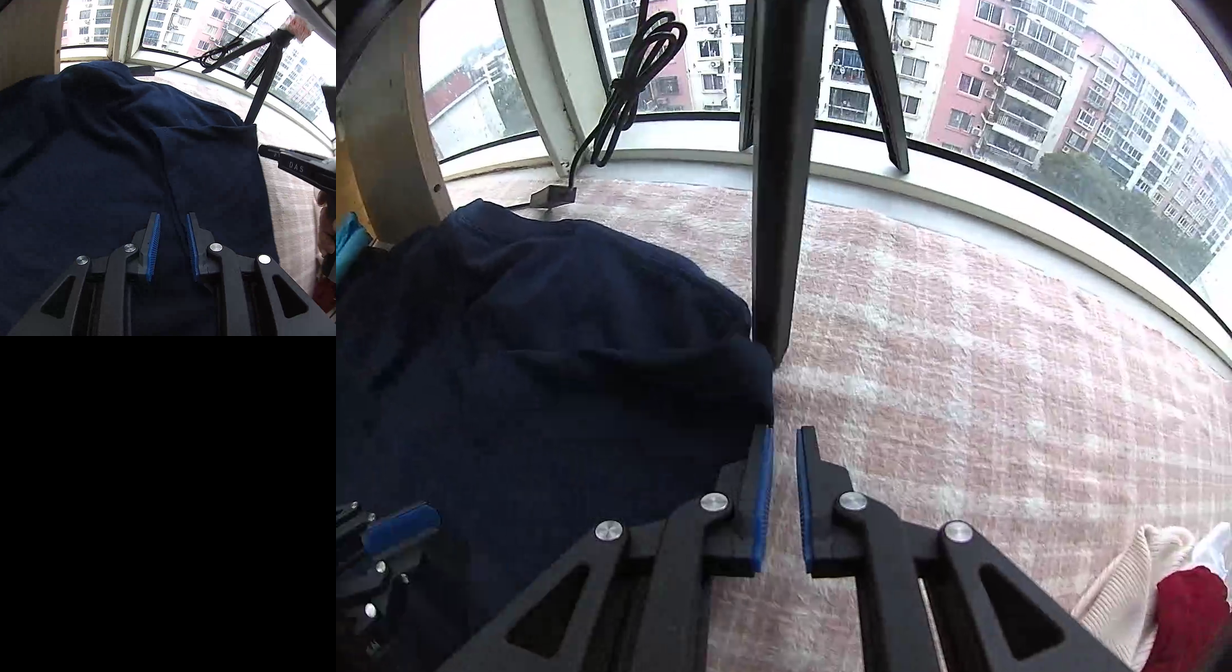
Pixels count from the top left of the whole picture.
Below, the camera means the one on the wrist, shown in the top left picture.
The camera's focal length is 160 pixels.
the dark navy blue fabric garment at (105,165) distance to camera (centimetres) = 15
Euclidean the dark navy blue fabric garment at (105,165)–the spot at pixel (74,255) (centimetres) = 9
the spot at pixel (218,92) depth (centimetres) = 32
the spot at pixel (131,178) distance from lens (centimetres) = 15
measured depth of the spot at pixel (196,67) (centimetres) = 31
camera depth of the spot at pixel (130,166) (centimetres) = 15
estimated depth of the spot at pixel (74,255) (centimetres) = 10
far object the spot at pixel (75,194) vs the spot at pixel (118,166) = spot at pixel (118,166)
